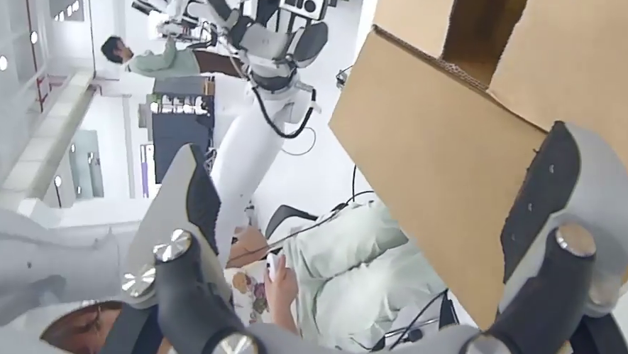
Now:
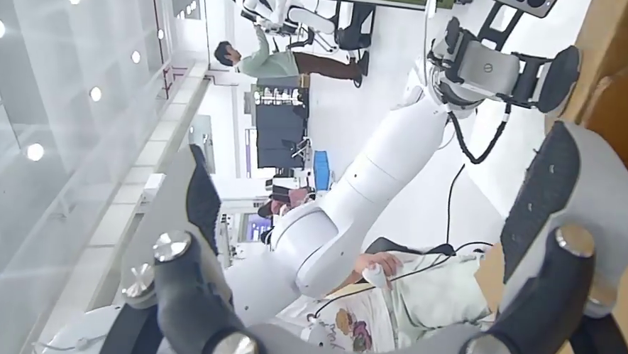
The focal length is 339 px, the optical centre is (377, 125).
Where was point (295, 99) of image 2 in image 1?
[198, 108]
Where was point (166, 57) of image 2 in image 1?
[40, 64]
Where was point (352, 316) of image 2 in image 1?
[251, 278]
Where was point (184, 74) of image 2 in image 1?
[63, 83]
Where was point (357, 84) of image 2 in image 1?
hidden
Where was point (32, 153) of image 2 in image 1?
out of view
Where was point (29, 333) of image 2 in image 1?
out of view
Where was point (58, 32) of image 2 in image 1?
out of view
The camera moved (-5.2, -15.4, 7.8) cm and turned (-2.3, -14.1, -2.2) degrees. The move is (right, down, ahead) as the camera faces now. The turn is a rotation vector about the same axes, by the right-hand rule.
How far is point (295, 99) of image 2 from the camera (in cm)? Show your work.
Match in image 1: (198, 108)
Lens distortion: small
With the camera's turn undone = (198, 108) rotated by (2.3, 14.1, 2.2) degrees = (295, 92)
Disparity in y = 92 - 99 = -7 px, too small to triangulate
Estimated depth ≈ 580.2 cm
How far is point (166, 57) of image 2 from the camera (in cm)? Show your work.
Match in image 1: (40, 64)
Lens distortion: too large to triangulate
Estimated depth ≈ 649.2 cm
